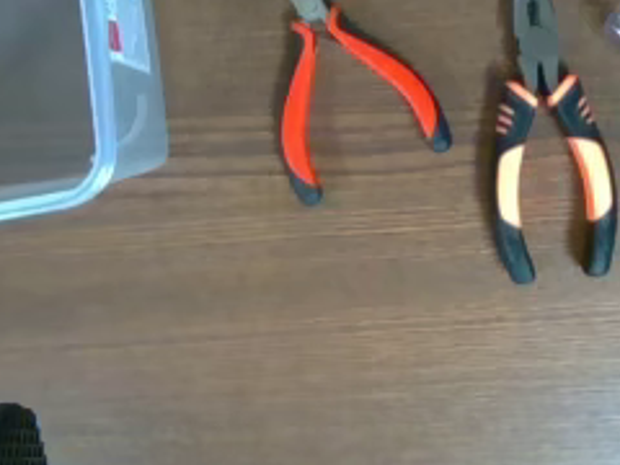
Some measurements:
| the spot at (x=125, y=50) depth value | 344mm |
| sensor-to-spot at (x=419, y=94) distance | 376mm |
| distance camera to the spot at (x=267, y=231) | 403mm |
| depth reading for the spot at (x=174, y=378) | 417mm |
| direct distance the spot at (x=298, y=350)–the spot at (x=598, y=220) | 151mm |
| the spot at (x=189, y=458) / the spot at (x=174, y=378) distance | 38mm |
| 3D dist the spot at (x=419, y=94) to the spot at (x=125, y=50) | 127mm |
